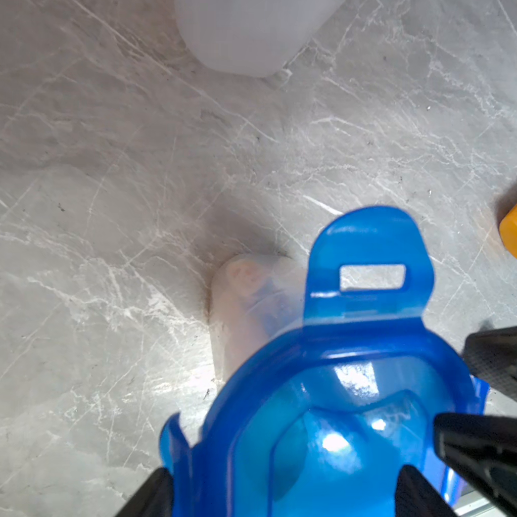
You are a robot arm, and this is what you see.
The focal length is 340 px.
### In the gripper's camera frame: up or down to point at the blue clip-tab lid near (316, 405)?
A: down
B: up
B

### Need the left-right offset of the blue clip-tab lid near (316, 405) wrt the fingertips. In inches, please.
0.3 inches to the right

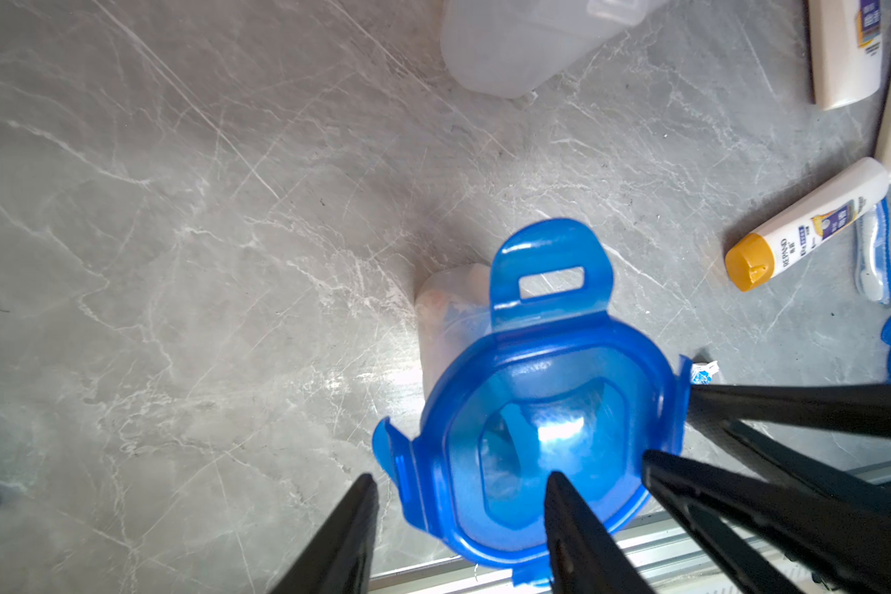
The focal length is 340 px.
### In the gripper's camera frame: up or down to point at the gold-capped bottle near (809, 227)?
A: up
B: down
A

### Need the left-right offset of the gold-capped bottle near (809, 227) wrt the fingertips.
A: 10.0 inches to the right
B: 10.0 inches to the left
A

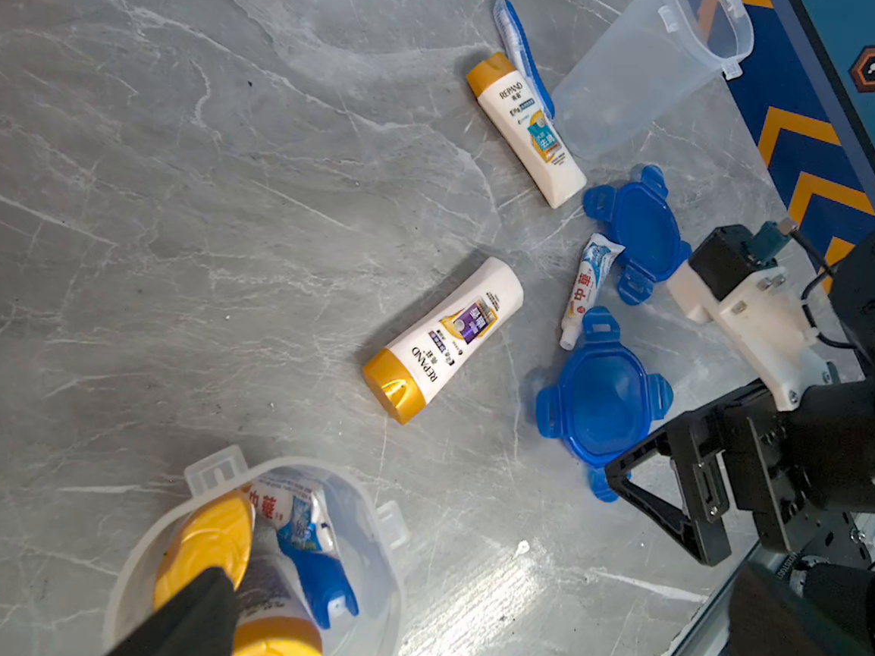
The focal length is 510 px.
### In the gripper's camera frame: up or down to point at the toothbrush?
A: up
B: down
A

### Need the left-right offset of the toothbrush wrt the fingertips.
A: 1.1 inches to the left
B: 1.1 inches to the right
B

